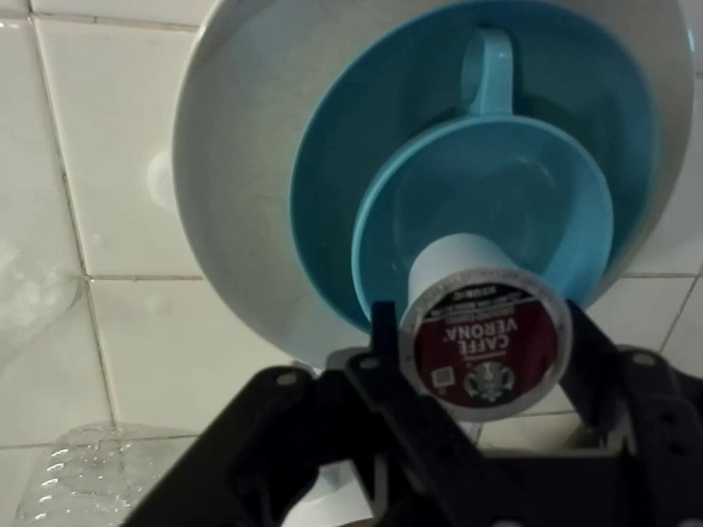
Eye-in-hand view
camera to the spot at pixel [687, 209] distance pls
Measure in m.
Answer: I'd say 0.279 meters.
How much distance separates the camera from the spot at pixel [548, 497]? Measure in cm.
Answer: The spot at pixel [548, 497] sits about 8.4 centimeters away.
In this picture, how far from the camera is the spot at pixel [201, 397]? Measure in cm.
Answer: Looks like 30.7 centimeters.
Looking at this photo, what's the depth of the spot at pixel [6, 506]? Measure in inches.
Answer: I'd say 13.0 inches.
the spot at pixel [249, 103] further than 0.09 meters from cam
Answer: yes
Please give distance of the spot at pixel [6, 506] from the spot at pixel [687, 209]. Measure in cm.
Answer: Somewhere around 42.5 centimeters.
